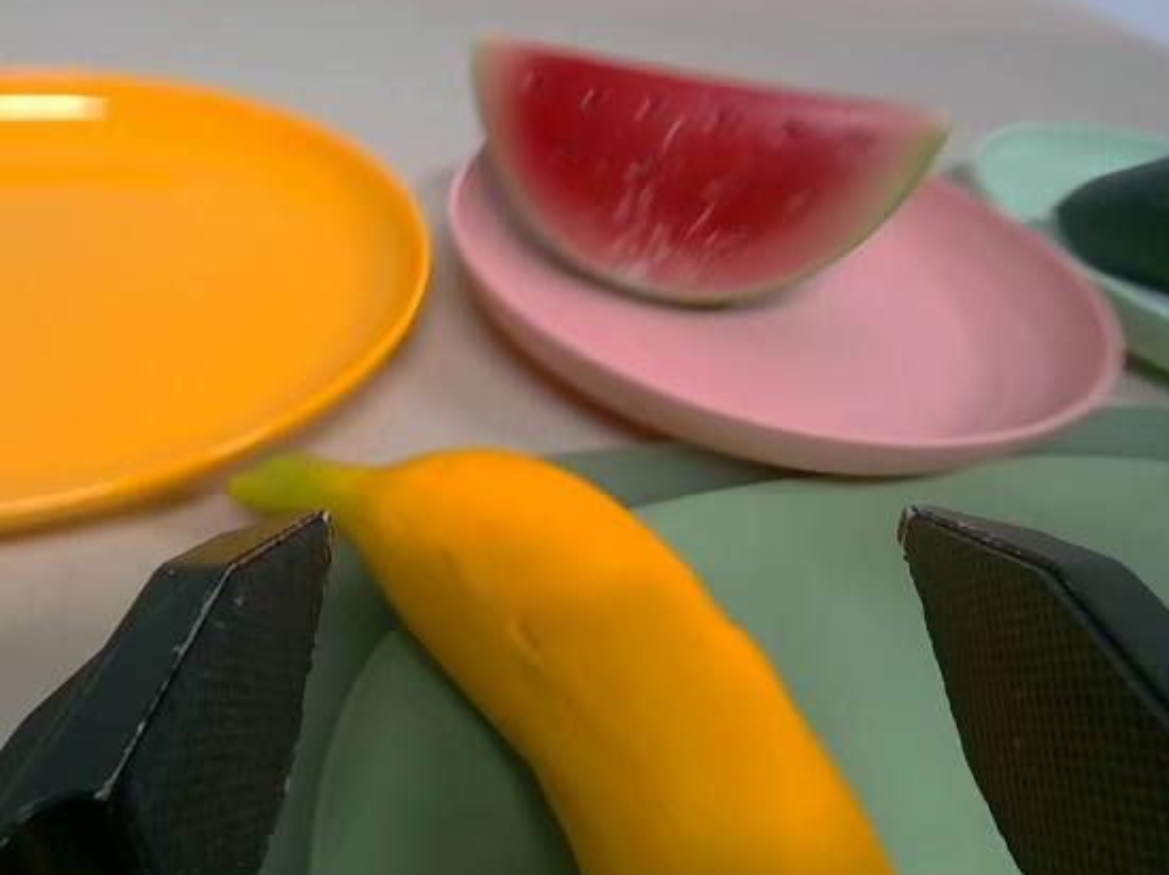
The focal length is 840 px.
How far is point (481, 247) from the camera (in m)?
0.249
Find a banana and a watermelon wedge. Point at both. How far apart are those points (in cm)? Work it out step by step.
Banana: at (611, 718), depth: about 12.1 cm
Watermelon wedge: at (693, 164), depth: about 23.6 cm
Difference across the image: about 12.7 cm
Depth difference = 23.6 - 12.1 = 11.5 cm
Distance = sqrt(difference across the image^2 + depth difference^2) = sqrt(12.7^2 + 11.5^2) = 17.1 cm
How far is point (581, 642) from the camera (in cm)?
12.8
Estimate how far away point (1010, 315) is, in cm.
26.8
